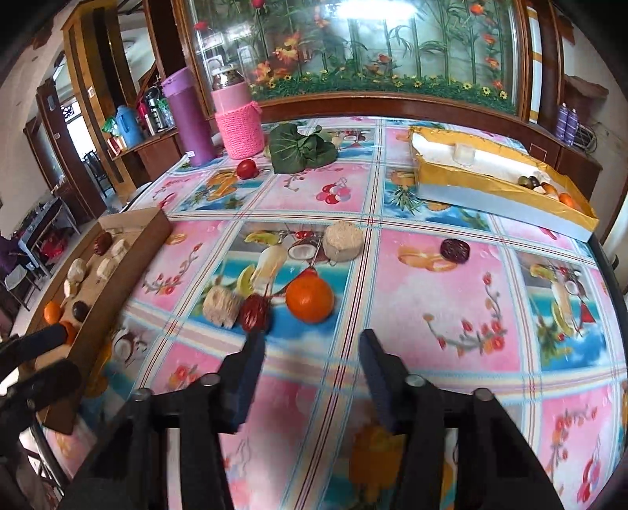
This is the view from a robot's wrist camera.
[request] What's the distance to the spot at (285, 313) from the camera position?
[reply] 0.177 metres
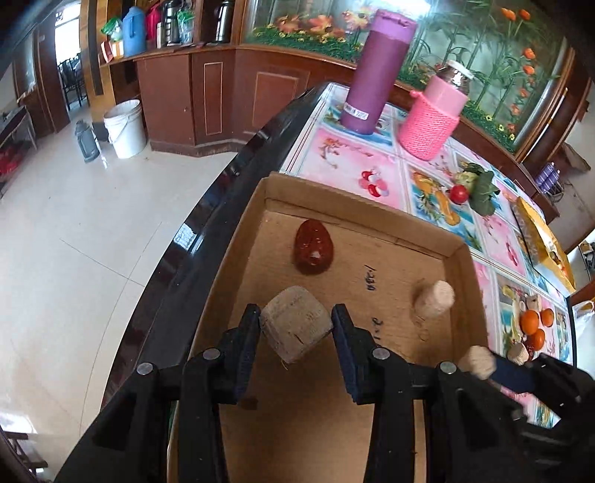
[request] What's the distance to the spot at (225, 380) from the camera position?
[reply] 0.068 metres
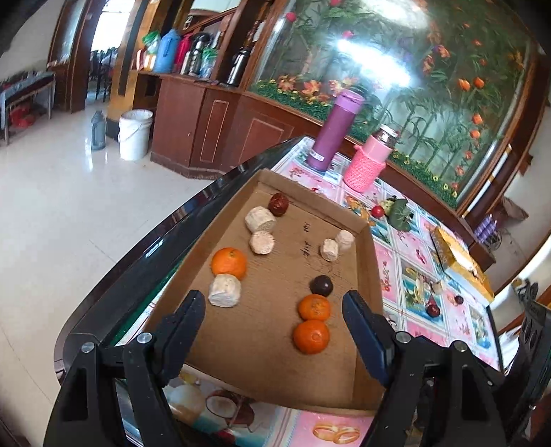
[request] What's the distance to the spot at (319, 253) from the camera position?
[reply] 0.299 metres
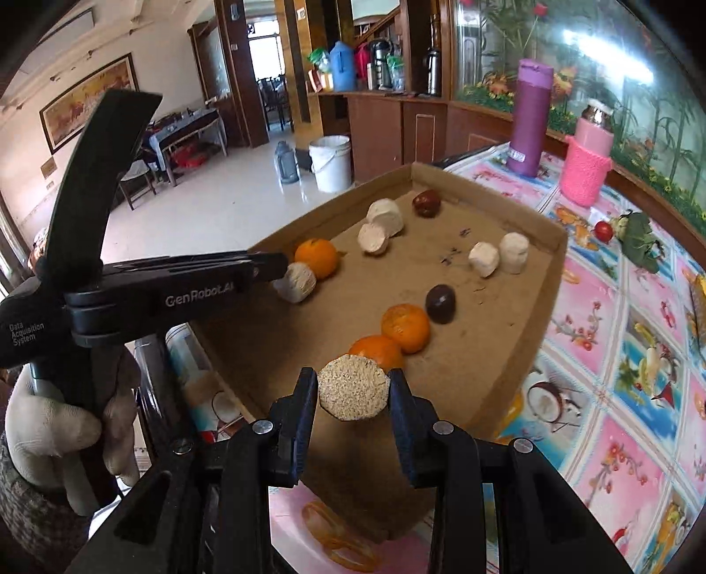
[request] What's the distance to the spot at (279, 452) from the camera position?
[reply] 0.070 metres
